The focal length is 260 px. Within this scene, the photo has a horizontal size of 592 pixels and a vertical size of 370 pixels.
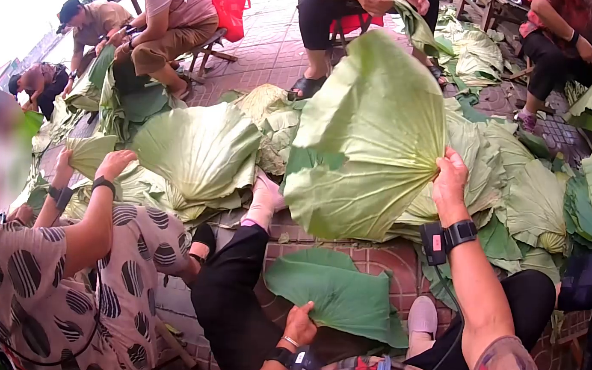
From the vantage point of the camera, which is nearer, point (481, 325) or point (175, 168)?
point (481, 325)

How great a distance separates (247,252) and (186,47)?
3.393 ft

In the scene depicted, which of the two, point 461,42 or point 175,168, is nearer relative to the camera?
point 175,168

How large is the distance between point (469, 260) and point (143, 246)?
0.614m

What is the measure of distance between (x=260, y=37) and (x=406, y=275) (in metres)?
1.571

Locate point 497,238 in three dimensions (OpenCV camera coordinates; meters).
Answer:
(0.593, 0.156, 0.598)

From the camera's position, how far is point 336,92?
0.537m

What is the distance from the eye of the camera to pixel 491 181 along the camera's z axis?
634 millimetres

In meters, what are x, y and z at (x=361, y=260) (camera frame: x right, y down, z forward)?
(0.188, 0.221, 0.725)

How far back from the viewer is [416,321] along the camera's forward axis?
1.810ft

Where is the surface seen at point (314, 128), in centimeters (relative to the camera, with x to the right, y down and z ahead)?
(3.8, -12.0, 54.4)

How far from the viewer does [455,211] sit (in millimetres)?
367

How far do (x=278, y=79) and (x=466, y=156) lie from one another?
3.072ft

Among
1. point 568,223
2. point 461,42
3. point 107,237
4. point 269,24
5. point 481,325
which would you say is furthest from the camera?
point 269,24

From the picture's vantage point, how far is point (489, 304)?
26.9 centimetres

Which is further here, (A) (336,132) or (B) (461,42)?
(B) (461,42)

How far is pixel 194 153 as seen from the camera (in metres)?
0.888

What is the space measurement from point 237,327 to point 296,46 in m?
1.418

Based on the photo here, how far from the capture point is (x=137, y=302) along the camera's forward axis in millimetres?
435

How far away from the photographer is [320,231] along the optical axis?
0.552 metres

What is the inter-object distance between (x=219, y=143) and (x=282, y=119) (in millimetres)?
250

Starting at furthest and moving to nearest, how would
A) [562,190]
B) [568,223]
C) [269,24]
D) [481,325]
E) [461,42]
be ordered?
1. [269,24]
2. [461,42]
3. [562,190]
4. [568,223]
5. [481,325]

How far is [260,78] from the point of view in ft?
4.115
